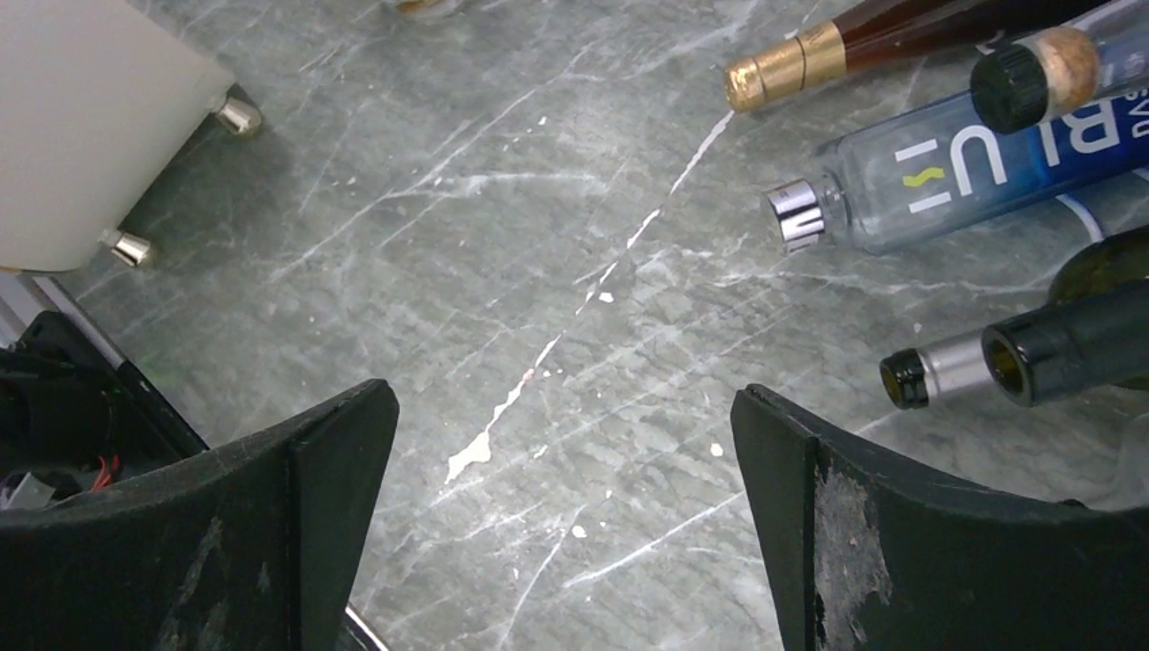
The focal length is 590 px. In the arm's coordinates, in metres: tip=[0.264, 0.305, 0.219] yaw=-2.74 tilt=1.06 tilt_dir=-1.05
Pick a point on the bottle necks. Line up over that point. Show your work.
Bottle necks: pixel (801, 212)
Going straight down, the gripper lands at: (650, 416)
Error right in the image ≈ 0.082 m
Error up in the image ≈ 0.097 m
Image right, in the arm's axes = (cos(yaw), sin(yaw)) = (cos(-2.74), sin(-2.74)) = (-0.920, -0.391)
Image up, in the arm's axes = (-sin(yaw), cos(yaw)) = (0.391, -0.920)
Move = error right × image right + error up × image up = 0.082 × (-0.920, -0.391) + 0.097 × (0.391, -0.920) = (-0.038, -0.121) m
Goal = tip + move = (0.264, 0.305) + (-0.038, -0.121) = (0.226, 0.184) m
Distance to move = √((-0.038)² + (-0.121)²) = 0.127 m
Lined up before moving (within 0.02 m)? 0.127 ≥ 0.02, so no
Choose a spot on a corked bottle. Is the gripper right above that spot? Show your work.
Corked bottle: pixel (1043, 75)
Going straight down, the gripper lands at: (650, 416)
Error right in the image ≈ 0.147 m
Error up in the image ≈ 0.105 m
Image right, in the arm's axes = (cos(yaw), sin(yaw)) = (cos(-2.74), sin(-2.74)) = (-0.920, -0.391)
Image up, in the arm's axes = (-sin(yaw), cos(yaw)) = (0.391, -0.920)
Move = error right × image right + error up × image up = 0.147 × (-0.920, -0.391) + 0.105 × (0.391, -0.920) = (-0.094, -0.154) m
Goal = tip + move = (0.264, 0.305) + (-0.094, -0.154) = (0.170, 0.151) m
Distance to move = √((-0.094)² + (-0.154)²) = 0.180 m
Lined up (within 0.02 m)? 0.180 ≥ 0.02, so no
